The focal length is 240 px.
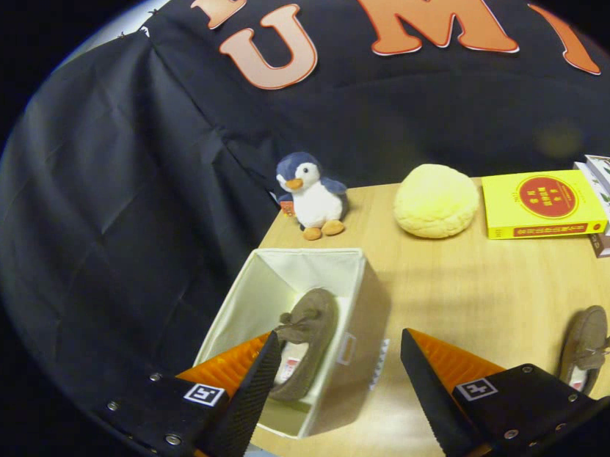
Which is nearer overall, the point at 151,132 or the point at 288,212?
the point at 288,212

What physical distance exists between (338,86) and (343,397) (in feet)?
2.43

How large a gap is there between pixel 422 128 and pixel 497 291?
1.578ft

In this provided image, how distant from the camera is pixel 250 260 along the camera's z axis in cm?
36.9

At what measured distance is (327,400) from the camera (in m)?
0.18

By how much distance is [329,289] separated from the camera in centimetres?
38.7

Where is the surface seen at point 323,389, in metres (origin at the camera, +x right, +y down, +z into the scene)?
(0.010, 0.172, 0.177)

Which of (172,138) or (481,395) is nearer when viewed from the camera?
(481,395)

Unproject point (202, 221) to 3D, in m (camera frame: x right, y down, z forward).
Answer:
(-0.413, -0.036, 0.906)

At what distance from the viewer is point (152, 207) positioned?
0.73 m

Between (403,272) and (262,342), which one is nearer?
(262,342)

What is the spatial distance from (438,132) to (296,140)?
1.498 feet

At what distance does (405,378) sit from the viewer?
267 millimetres

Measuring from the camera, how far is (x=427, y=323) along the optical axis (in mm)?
319

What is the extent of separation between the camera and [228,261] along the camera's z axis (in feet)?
3.22

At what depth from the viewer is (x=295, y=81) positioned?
57.8cm

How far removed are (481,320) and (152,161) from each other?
1047mm

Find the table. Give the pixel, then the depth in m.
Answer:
[487, 287], 0.305 m
